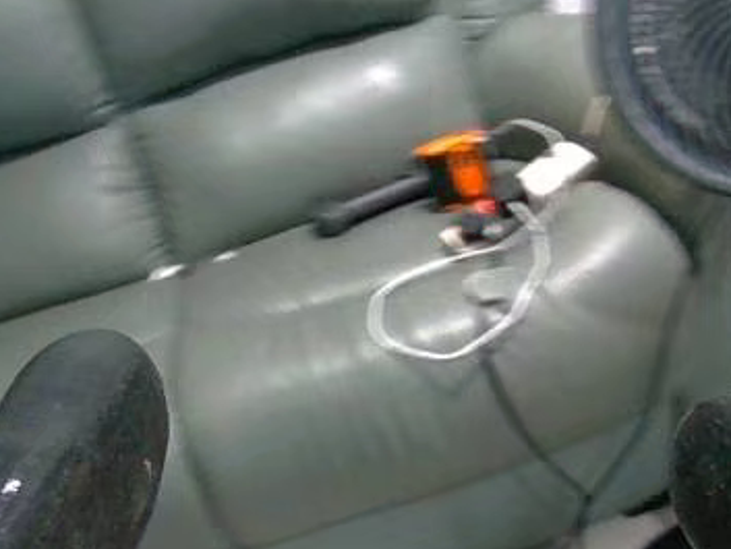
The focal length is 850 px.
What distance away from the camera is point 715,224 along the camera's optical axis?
0.876 m

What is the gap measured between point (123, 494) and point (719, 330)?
0.899m

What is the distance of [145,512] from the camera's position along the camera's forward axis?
96mm

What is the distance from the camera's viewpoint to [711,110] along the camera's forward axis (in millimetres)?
608

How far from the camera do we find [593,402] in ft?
2.865

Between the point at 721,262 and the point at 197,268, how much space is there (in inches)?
27.65

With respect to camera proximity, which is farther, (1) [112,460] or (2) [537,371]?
(2) [537,371]

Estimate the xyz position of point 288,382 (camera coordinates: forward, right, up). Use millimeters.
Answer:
(851, -78, -110)

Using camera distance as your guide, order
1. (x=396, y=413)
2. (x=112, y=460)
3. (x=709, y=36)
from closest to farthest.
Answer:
(x=112, y=460) < (x=709, y=36) < (x=396, y=413)

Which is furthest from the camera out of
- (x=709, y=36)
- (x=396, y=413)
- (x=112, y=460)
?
(x=396, y=413)

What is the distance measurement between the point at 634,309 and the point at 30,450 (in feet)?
2.776

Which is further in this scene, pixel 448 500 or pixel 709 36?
pixel 448 500

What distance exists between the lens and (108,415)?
8.1cm

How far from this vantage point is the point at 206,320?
40.57 inches

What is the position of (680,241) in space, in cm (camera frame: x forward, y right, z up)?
(89.2, 33.0, 3.3)

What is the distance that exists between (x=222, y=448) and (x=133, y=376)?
76.8 cm

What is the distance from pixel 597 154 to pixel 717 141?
0.407m

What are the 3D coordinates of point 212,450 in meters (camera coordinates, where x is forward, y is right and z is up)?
(0.832, -0.153, -0.177)

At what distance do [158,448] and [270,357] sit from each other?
785 millimetres

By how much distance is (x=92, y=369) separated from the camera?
0.291 feet

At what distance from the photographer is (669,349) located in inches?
34.46

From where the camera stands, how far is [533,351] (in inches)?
33.60

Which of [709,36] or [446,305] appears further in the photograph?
[446,305]
